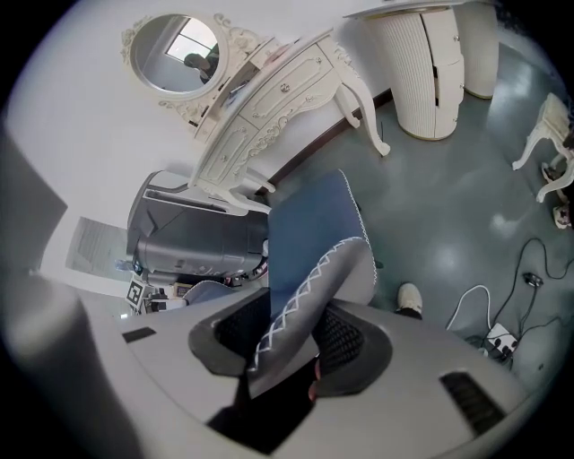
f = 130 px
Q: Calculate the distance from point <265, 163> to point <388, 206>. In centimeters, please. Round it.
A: 102 cm
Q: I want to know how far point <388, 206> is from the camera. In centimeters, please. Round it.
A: 68 cm
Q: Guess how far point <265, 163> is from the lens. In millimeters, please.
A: 1133 mm
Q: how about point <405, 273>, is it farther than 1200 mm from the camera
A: nope
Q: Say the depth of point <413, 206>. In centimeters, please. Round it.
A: 59 cm
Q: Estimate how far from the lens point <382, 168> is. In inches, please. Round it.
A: 29 in
